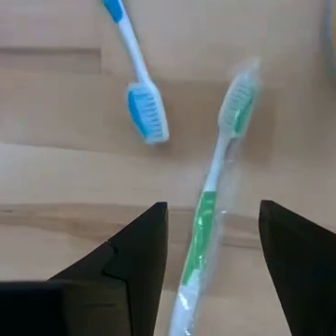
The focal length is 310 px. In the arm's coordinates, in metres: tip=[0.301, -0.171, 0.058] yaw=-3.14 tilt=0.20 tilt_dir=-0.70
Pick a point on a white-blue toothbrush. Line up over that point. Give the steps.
White-blue toothbrush: at (138, 89)
Going straight down, the gripper lands at: (227, 171)
Offset right in the picture ≈ -0.046 m
Offset up in the picture ≈ 0.046 m
Picture right, in the arm's axes = (cos(yaw), sin(yaw)) = (cos(-3.14), sin(-3.14)) = (-1.000, -0.002)
Picture up, in the arm's axes = (-sin(yaw), cos(yaw)) = (0.002, -1.000)
Move = offset right × picture right + offset up × picture up = -0.046 × (-1.000, -0.002) + 0.046 × (0.002, -1.000) = (0.046, -0.046) m
Goal = tip + move = (0.301, -0.171) + (0.046, -0.046) = (0.347, -0.217) m
Length of the move = √(0.046² + (-0.046)²) = 0.065 m
Lined up before moving (within 0.02 m)? 0.065 ≥ 0.02, so no
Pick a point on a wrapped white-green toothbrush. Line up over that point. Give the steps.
Wrapped white-green toothbrush: at (206, 216)
Going straight down, the gripper lands at: (227, 171)
Offset right in the picture ≈ -0.011 m
Offset up in the picture ≈ -0.027 m
Picture right, in the arm's axes = (cos(yaw), sin(yaw)) = (cos(-3.14), sin(-3.14)) = (-1.000, -0.002)
Picture up, in the arm's axes = (-sin(yaw), cos(yaw)) = (0.002, -1.000)
Move = offset right × picture right + offset up × picture up = -0.011 × (-1.000, -0.002) + (-0.027) × (0.002, -1.000) = (0.011, 0.027) m
Goal = tip + move = (0.301, -0.171) + (0.011, 0.027) = (0.312, -0.144) m
Length of the move = √(0.011² + 0.027²) = 0.029 m
Lined up before moving (within 0.02 m)? 0.029 ≥ 0.02, so no
